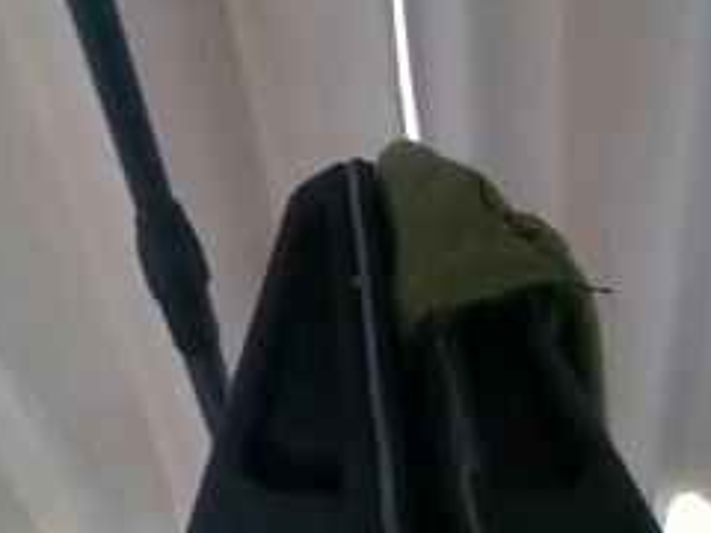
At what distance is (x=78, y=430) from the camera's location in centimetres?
90.1

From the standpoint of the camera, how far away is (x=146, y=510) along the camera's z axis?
101.8cm

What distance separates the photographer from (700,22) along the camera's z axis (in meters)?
0.594

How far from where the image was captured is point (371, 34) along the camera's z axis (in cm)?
58.6

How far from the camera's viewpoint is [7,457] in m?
0.927

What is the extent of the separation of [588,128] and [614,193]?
0.067 metres

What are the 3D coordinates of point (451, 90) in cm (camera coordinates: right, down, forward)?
(6.2, -11.4, 62.3)

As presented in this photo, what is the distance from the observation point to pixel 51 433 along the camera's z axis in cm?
90.2

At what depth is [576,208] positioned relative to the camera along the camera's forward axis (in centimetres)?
70.7

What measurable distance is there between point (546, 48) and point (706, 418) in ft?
1.449

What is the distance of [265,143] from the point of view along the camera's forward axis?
64.6 centimetres

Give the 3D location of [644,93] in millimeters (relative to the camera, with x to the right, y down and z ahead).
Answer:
(186, -113, 630)

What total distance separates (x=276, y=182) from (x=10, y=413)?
38.1 cm

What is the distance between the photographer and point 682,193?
2.292 feet

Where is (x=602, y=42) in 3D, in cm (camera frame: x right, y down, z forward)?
(15.3, -13.9, 60.1)
